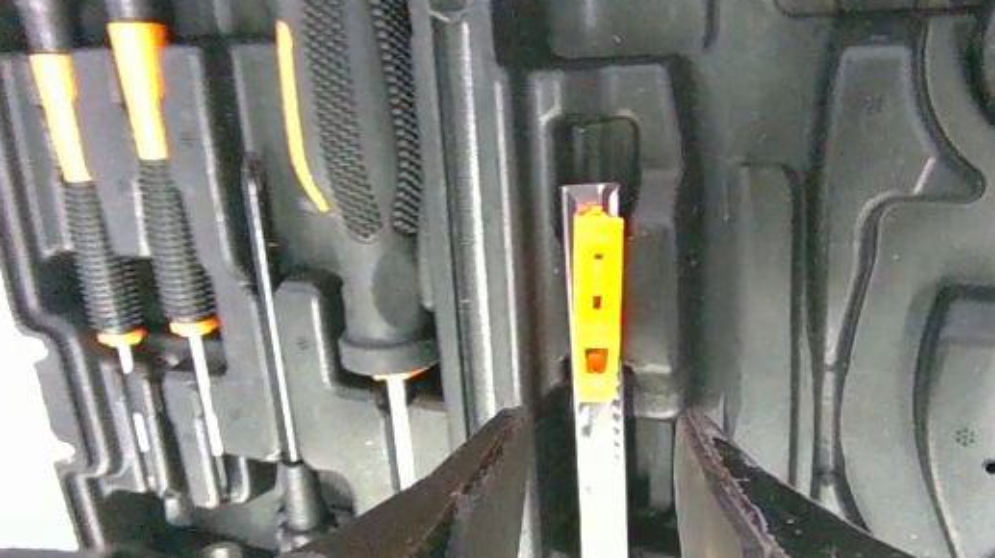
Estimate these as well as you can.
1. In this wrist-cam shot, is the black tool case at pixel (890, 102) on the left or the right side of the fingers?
Right.
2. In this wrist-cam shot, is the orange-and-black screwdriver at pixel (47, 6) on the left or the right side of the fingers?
Left.
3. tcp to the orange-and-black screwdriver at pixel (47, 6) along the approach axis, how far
About 0.10 m.
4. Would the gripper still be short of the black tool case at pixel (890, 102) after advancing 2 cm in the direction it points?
Yes.
